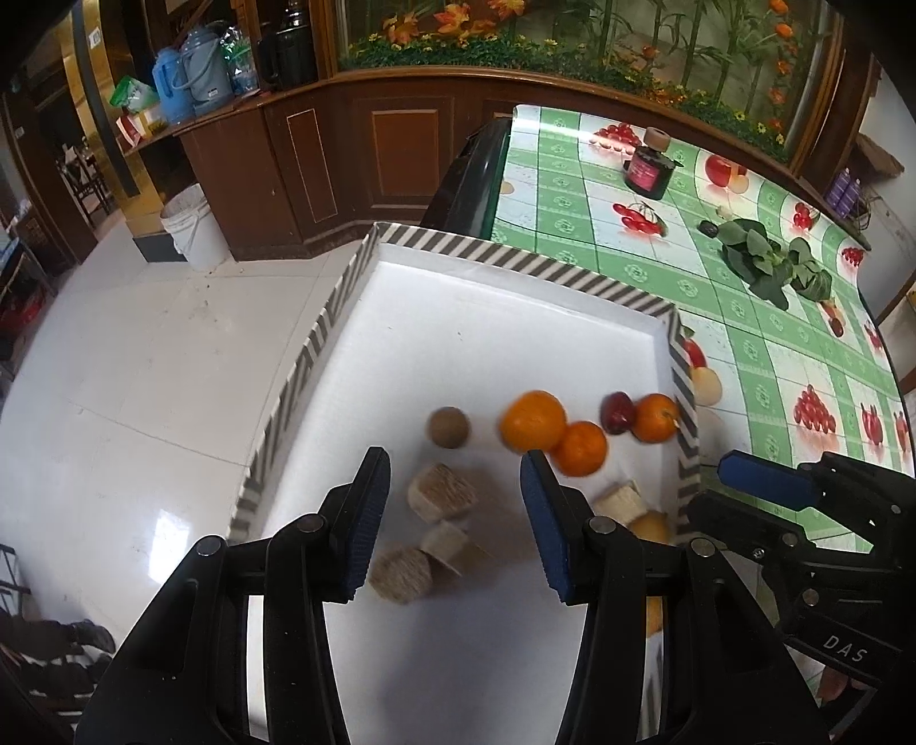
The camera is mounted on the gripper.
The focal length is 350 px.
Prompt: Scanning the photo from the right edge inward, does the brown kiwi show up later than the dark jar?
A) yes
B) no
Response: A

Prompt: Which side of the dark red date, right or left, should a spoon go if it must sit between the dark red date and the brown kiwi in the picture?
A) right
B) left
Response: B

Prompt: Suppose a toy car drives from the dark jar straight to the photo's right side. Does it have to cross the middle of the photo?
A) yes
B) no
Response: B

